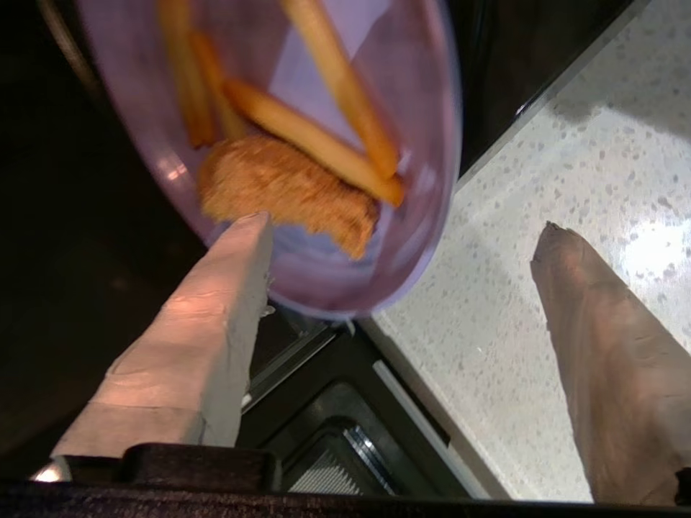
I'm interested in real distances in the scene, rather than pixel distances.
Question: Please estimate how far the point at (516, 254) lies from the point at (304, 183).
Answer: around 10.6 cm

Question: How far away from the viewer does the point at (171, 347) sit?
Answer: around 8.0 cm

Question: Estimate depth: the point at (515, 250).
Answer: around 21.4 cm

Question: Find the real distance, not the image one, between the point at (524, 208) and the point at (515, 250).
Answer: around 2.2 cm

Question: Tell me the distance between the camera and the point at (517, 265).
Answer: around 21.7 cm

